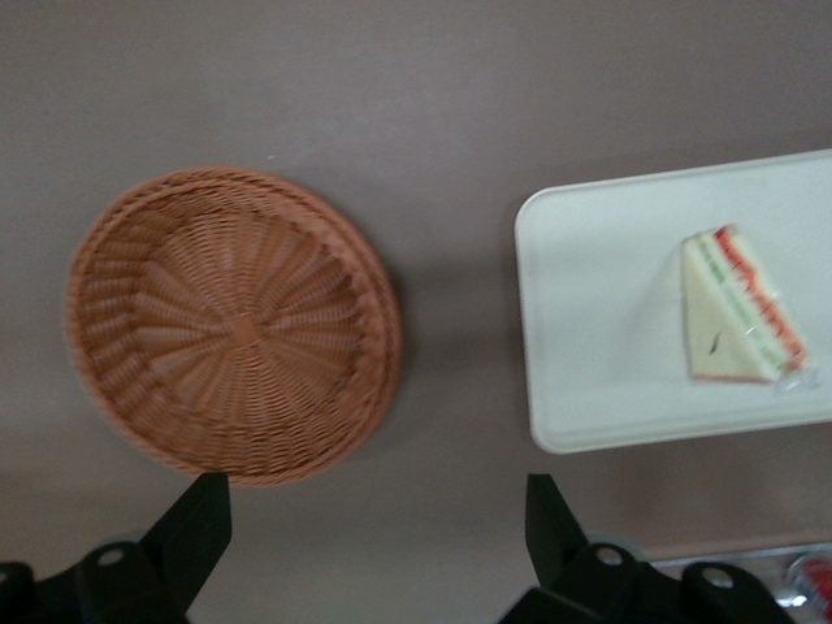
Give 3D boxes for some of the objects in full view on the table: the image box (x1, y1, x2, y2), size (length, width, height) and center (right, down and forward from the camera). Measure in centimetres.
brown wicker basket: [68, 168, 402, 485], [28.0, 28.0, 5.9], [-15.9, 1.9, 46.3] cm

